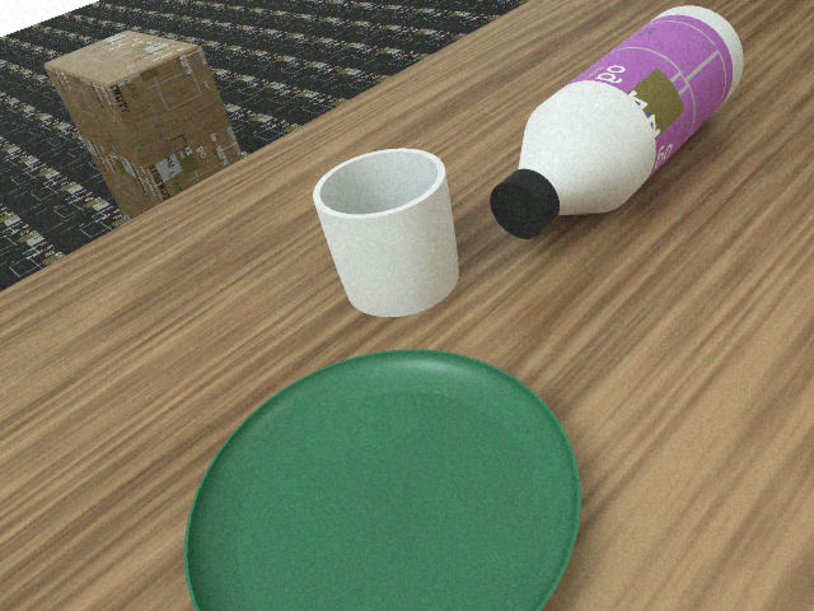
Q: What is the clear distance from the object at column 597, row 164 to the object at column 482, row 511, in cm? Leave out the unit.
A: 7
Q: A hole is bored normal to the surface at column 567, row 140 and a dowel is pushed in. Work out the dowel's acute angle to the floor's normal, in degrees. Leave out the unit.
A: 34
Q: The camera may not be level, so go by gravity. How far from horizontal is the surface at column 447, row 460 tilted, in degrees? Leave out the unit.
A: 0
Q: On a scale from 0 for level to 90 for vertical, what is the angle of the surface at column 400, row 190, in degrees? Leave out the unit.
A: 89
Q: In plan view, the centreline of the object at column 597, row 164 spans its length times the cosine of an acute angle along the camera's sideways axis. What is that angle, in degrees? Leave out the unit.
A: 48
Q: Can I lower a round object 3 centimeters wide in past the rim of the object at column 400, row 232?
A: yes
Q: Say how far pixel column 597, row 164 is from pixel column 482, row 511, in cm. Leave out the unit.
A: 17
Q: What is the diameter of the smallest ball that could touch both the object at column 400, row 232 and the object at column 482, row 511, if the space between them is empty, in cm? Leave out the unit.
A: 4
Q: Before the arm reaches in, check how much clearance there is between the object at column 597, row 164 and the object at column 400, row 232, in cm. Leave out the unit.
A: 2
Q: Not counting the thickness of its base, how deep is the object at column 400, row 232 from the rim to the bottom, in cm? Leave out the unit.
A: 5
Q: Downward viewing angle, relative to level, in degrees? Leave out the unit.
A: 38
